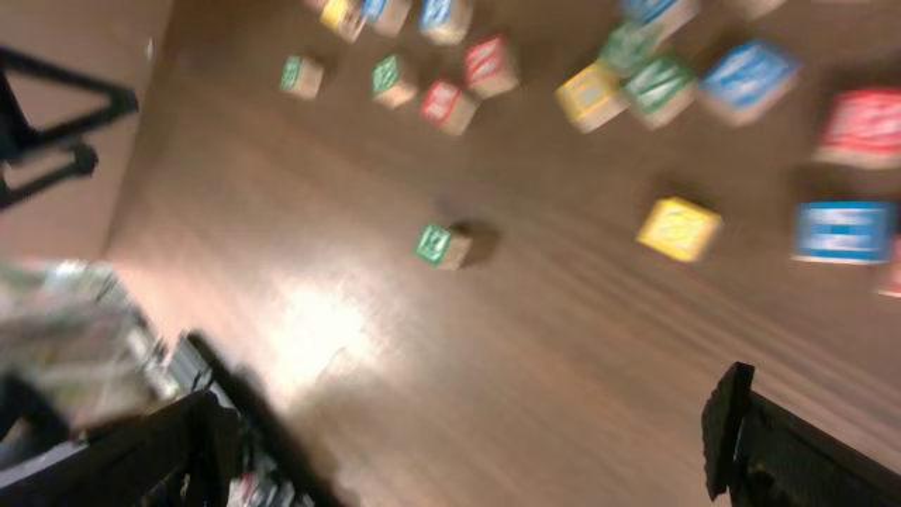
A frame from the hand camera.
fingertips to the blue-printed cube seen at (846, 230)	256 mm
fingertips to the red-lettered cube seen at (493, 69)	328 mm
fingertips to the green-edged block seen at (665, 76)	285 mm
